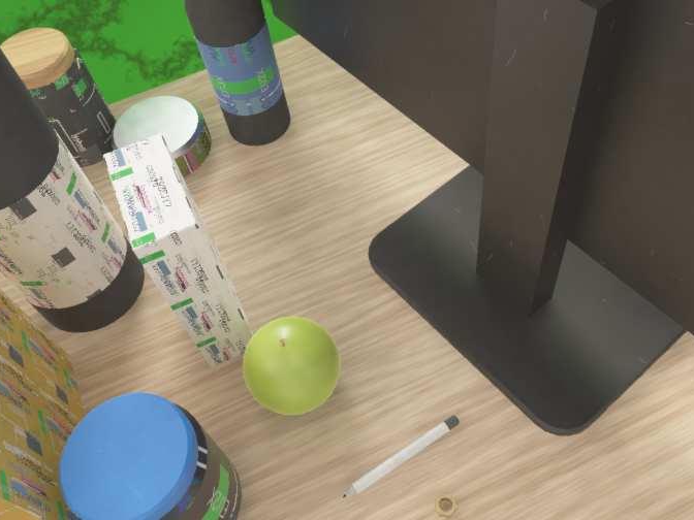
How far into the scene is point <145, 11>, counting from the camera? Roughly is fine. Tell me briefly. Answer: About 81 cm.
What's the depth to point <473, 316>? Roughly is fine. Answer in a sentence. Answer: Its depth is about 52 cm.
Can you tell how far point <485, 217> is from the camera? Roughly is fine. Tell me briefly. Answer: About 47 cm from the camera.
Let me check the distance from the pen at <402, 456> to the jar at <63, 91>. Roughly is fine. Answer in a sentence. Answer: I get 40 cm.
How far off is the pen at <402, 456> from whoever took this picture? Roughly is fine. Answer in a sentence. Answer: The camera is 47 cm from the pen at <402, 456>.
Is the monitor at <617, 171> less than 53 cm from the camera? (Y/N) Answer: Y.
